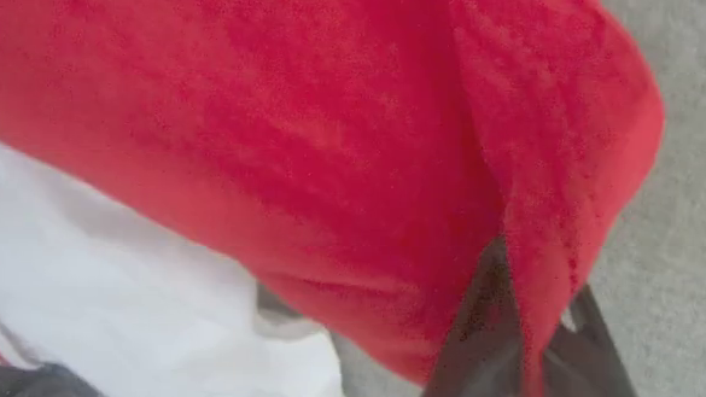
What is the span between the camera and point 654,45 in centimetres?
10.5

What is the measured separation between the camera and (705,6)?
3.94 inches

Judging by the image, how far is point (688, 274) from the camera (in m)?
0.126

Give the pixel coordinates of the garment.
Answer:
(156, 6)

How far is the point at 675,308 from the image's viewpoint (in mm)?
130
